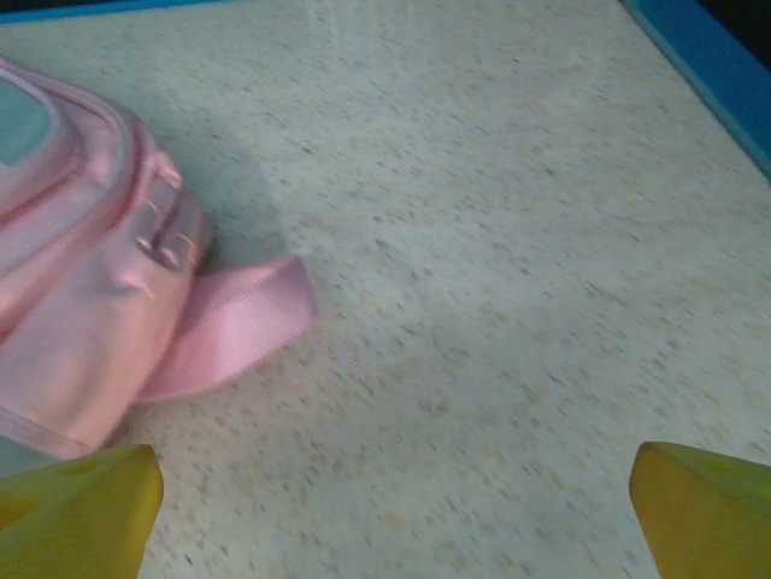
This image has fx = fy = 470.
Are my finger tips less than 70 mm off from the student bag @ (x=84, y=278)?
nope
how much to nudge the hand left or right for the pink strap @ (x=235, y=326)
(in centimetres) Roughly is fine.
left by 6
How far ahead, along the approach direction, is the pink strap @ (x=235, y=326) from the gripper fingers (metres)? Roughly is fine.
0.09
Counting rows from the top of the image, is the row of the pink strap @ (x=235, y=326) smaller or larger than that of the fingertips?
smaller
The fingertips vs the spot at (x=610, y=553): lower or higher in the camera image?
higher
